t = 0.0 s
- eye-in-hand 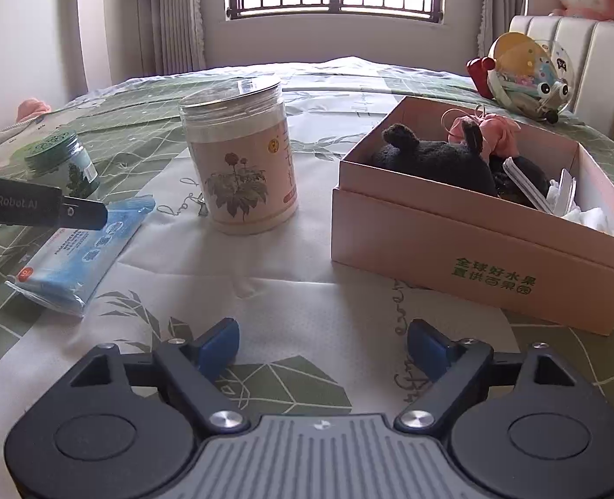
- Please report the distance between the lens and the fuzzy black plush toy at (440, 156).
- 16.9 centimetres.
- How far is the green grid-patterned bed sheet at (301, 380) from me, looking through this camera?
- 13.7 centimetres.
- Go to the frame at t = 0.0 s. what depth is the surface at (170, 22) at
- 157.2 centimetres.
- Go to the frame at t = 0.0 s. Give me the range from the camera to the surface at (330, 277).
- 19.0 centimetres.
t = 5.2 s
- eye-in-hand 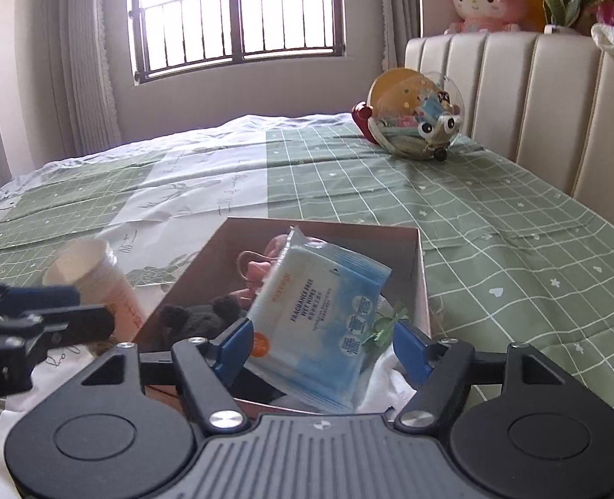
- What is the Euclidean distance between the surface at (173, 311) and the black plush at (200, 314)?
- 1.9 centimetres.
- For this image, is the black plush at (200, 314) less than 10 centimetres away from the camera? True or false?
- False.
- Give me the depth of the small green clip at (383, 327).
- 22.0 centimetres.
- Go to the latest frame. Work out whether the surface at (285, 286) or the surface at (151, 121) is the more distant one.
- The surface at (151, 121).
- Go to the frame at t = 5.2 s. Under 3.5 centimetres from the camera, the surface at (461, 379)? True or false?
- False.
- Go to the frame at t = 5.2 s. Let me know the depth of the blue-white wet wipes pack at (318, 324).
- 20.6 centimetres.
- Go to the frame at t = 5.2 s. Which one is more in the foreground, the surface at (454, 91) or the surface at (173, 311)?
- The surface at (173, 311).
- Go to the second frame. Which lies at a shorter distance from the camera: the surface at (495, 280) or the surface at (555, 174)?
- The surface at (495, 280).
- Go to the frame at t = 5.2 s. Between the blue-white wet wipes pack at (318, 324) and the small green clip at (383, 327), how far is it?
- 4.9 centimetres.
